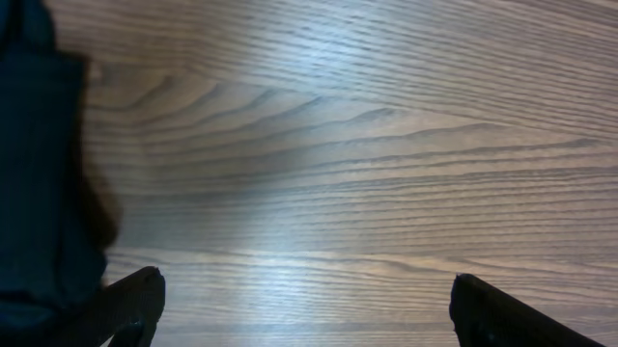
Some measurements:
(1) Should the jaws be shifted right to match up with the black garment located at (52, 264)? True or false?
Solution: False.
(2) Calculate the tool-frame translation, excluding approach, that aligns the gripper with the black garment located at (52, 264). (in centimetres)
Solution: Left 14.8 cm / down 5.3 cm.
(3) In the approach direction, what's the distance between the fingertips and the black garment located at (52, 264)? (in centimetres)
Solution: ~6.6 cm.
